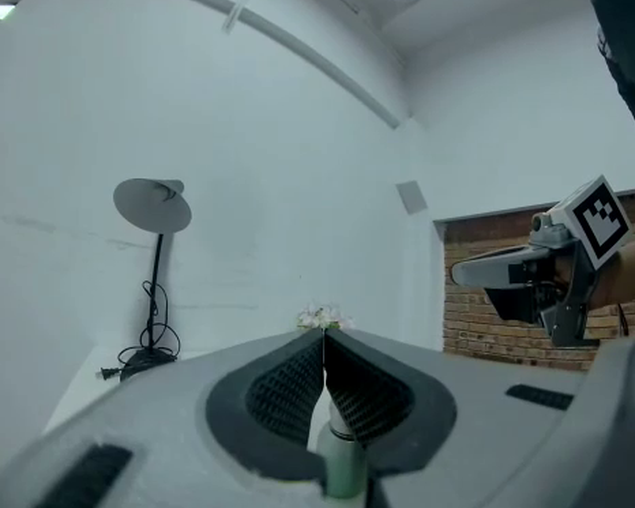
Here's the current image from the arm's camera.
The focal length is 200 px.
Prompt: Where in the image can you see a brick wall?
Response: x=473, y=331

Prompt: camera to the spot at x=184, y=113 distance pls
Round it. Spell it out.
Response: twenty inches

Prompt: What depth would a depth sensor at the camera report for the spot at x=423, y=195? Round it. Spell it out.
Response: forty-eight inches

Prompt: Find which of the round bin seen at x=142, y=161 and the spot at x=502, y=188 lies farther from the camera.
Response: no round bin in view

